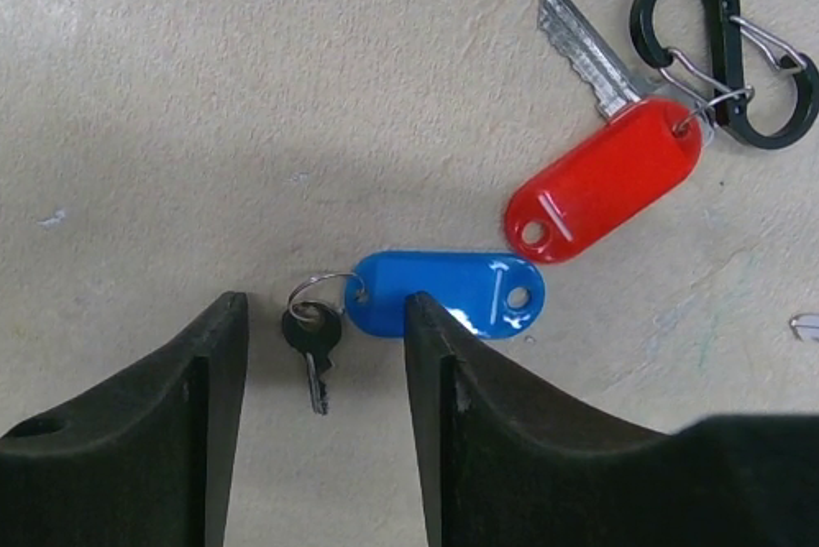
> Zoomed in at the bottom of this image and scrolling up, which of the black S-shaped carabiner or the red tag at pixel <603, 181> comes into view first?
the red tag
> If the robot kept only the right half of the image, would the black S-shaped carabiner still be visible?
yes
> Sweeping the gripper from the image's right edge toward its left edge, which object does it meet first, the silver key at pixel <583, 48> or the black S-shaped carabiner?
the black S-shaped carabiner
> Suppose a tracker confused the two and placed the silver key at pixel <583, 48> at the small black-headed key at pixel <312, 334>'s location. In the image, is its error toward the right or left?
left
